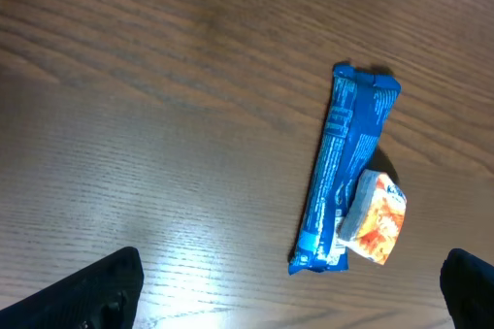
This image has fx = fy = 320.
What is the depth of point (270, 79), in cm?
26.9
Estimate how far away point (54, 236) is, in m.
0.25
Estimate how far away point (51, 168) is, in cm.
23.9
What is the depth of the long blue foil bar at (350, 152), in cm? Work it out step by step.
Actual size ≈ 18.6 cm
Edges: (323, 271), (368, 73)
Size in pixels = √((368 - 323)² + (271 - 73)²) = 203 px
Distance = focal length · actual size / size in pixels = 320 · 18.6 / 203 = 29.3 cm
